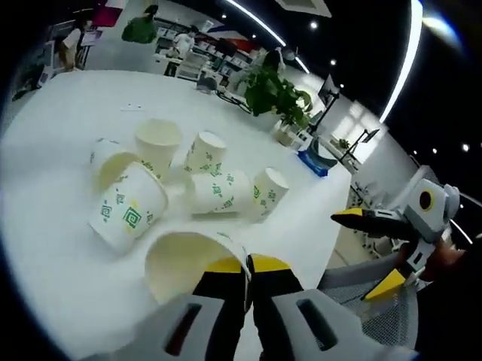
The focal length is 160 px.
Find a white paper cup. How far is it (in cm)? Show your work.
Position in the image: (215, 192)
Edge pixels: (217, 172), (219, 212)
Span in pixels = √((219 - 217)² + (212 - 172)²) = 40 px
True span ≈ 5.7 cm
Depth = focal length · true span / span in pixels = 160 · 5.7 / 40 = 22.8 cm
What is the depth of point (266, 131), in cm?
78.5
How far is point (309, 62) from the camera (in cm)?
415.2
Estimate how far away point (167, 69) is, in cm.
201.1
